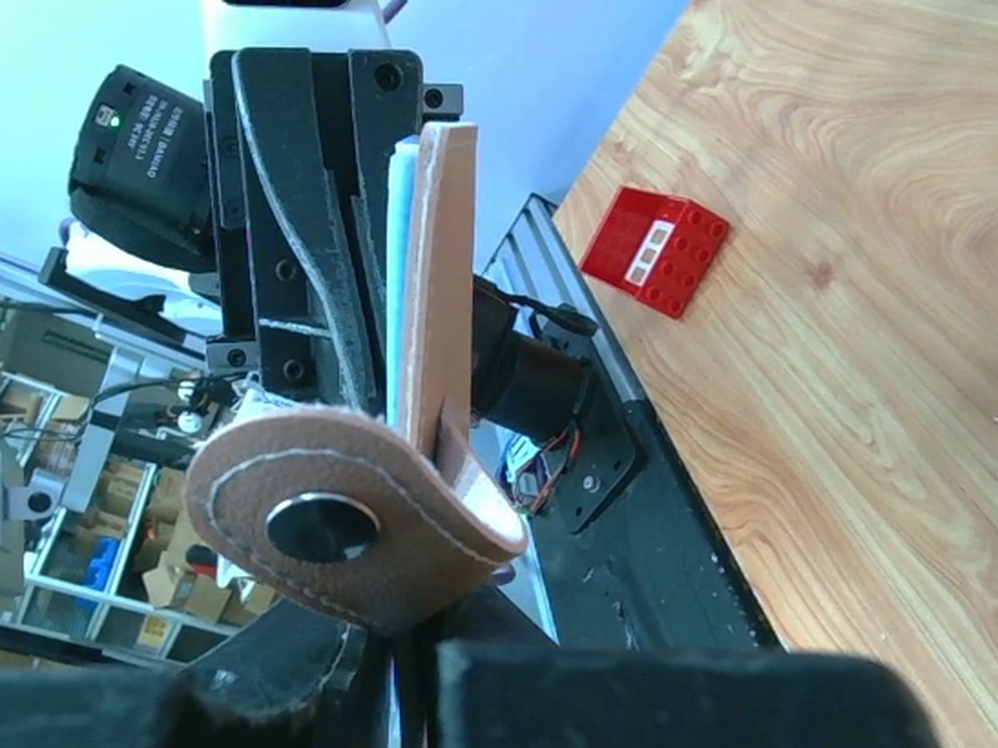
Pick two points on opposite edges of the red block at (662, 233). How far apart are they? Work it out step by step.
True size ~ 6.2 cm
Edges: (630, 294), (681, 197)
Size in the image = sqrt((681 - 630)**2 + (294 - 197)**2) = 110 px
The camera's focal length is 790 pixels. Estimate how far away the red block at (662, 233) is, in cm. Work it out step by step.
Depth = focal length * true size / size in the image = 790 * 6.2 / 110 = 44.5 cm
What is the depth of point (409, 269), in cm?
10.0
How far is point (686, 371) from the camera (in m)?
0.448
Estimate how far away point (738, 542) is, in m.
0.366
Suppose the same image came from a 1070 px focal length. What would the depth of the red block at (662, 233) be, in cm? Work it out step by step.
Depth = focal length * true size / size in the image = 1070 * 6.2 / 110 = 60.3 cm
